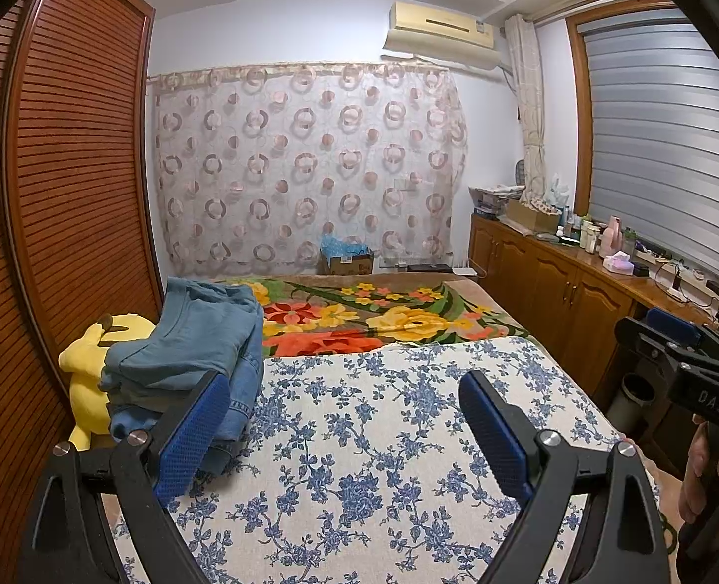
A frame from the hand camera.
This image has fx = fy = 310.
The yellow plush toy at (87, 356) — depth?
0.48 meters or so.
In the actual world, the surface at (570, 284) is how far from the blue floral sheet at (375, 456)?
About 1.66 meters, straight-line.
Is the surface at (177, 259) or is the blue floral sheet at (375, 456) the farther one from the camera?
The surface at (177, 259) is the more distant one.
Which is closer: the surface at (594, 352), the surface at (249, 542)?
It's the surface at (249, 542).
